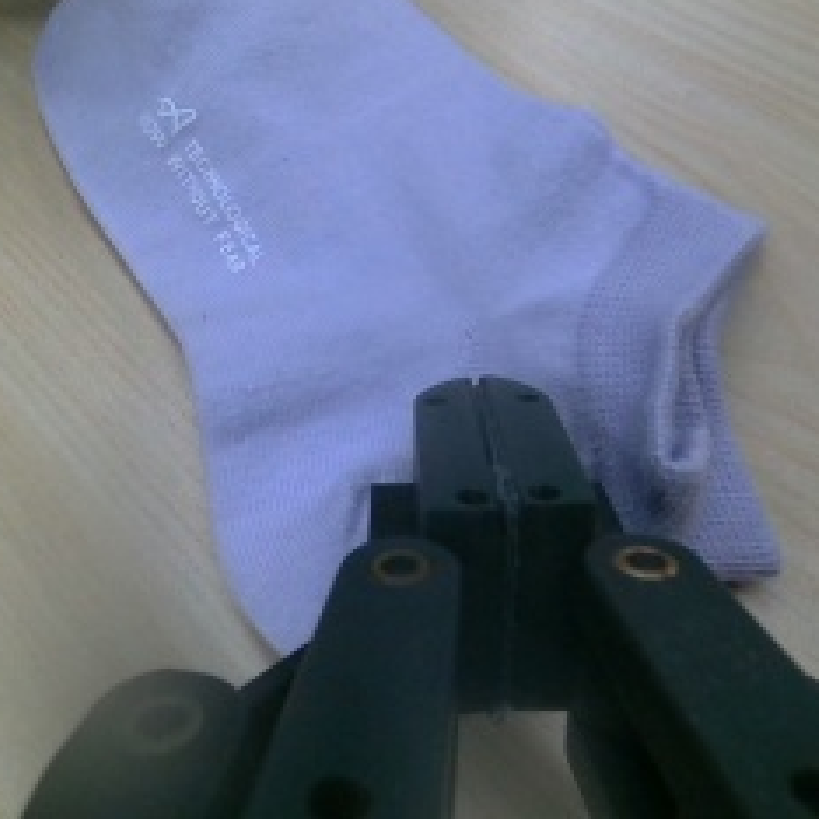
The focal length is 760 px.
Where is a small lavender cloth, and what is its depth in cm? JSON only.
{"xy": [390, 229], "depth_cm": 12.7}
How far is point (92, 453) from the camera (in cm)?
12.4
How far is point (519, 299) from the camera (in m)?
0.111
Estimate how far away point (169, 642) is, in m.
0.107
